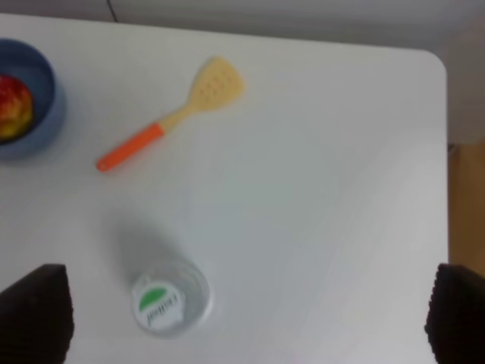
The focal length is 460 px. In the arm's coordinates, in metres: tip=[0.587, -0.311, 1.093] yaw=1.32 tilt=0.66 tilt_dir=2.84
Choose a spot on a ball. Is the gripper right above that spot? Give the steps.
Ball: pixel (15, 106)
Spot straight below the gripper: (230, 306)
Error right in the picture ≈ -0.211 m
Error up in the picture ≈ 0.192 m
Picture right, in the arm's axes = (cos(yaw), sin(yaw)) = (cos(1.32), sin(1.32)) = (0.248, 0.969)
Picture up, in the arm's axes = (-sin(yaw), cos(yaw)) = (-0.969, 0.248)
Move = error right × picture right + error up × picture up = -0.211 × (0.248, 0.969) + 0.192 × (-0.969, 0.248) = (-0.238, -0.157) m
Goal = tip + move = (0.587, -0.311) + (-0.238, -0.157) = (0.349, -0.468) m
Distance to move = √((-0.238)² + (-0.157)²) = 0.285 m
Lined up (within 0.02 m)? 0.285 ≥ 0.02, so no
